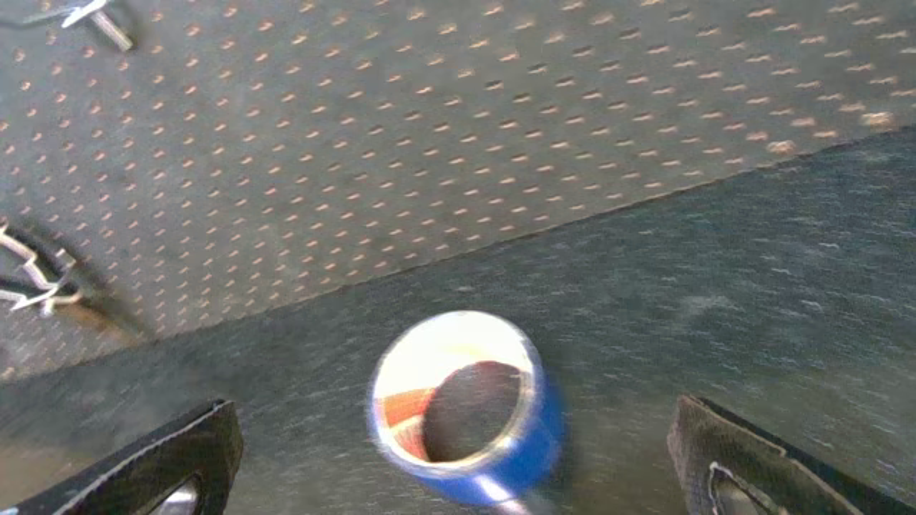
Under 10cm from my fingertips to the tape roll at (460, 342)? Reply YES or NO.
NO
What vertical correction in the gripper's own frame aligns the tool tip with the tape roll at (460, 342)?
down: 9.8cm
